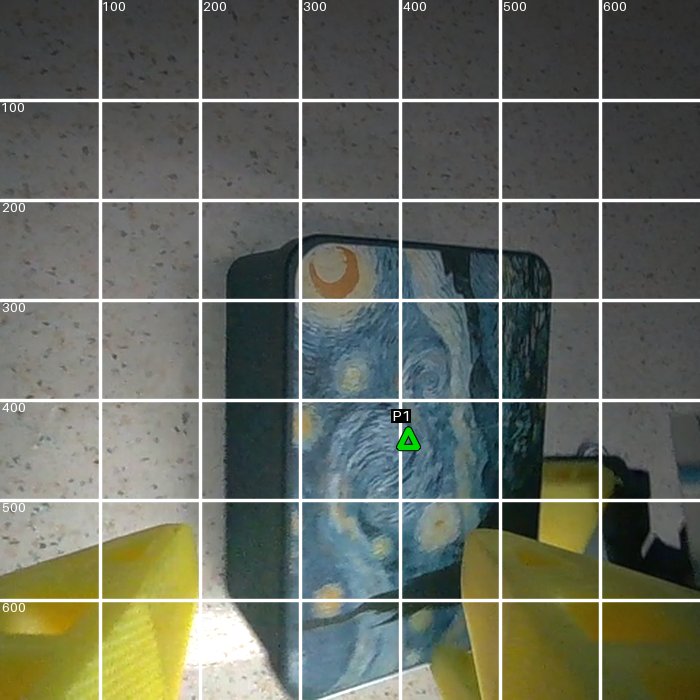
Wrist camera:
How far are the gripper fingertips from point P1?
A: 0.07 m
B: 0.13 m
B: 0.13 m
